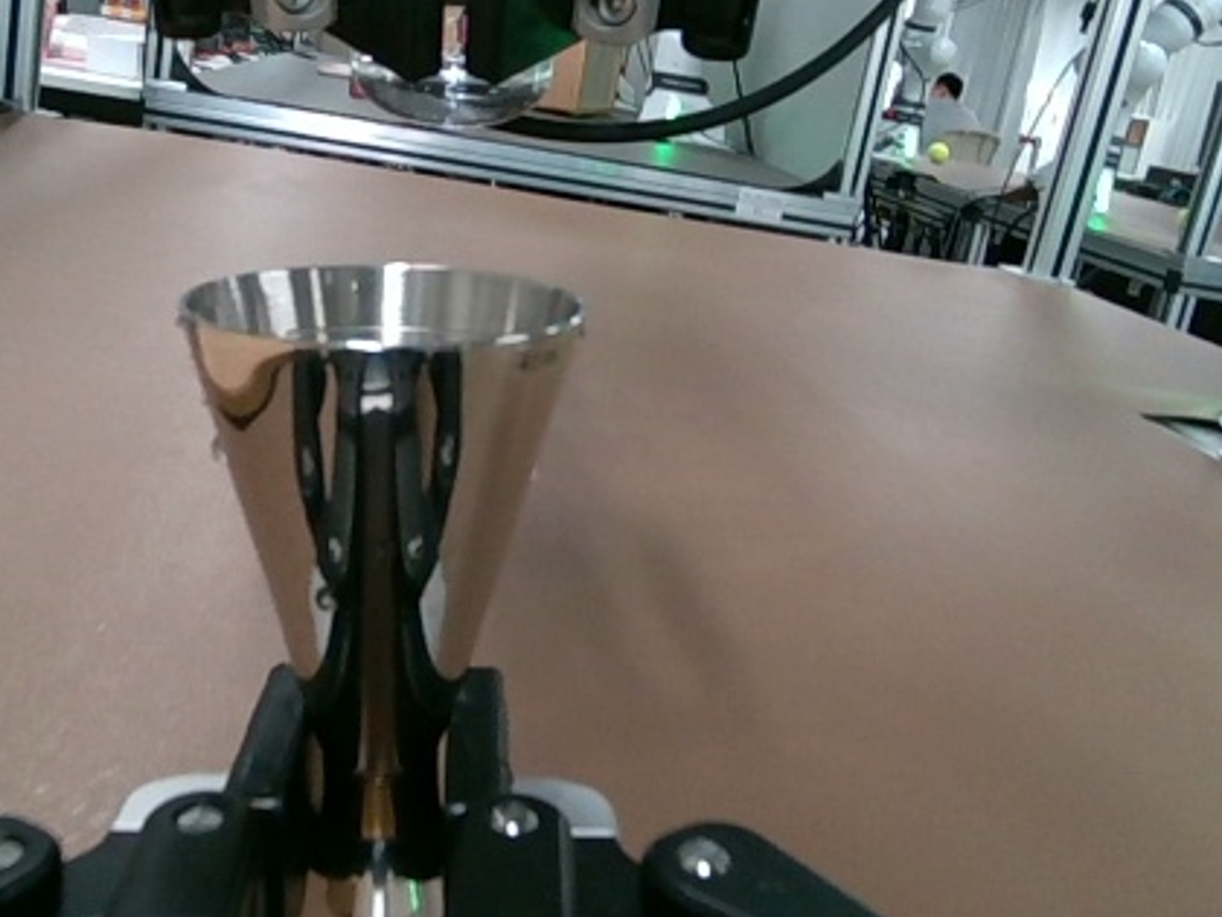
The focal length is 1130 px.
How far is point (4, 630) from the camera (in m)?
0.283
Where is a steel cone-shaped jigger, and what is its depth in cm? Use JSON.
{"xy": [376, 394], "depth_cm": 10.7}
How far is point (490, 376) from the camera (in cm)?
11.0
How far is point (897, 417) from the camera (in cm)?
62.4
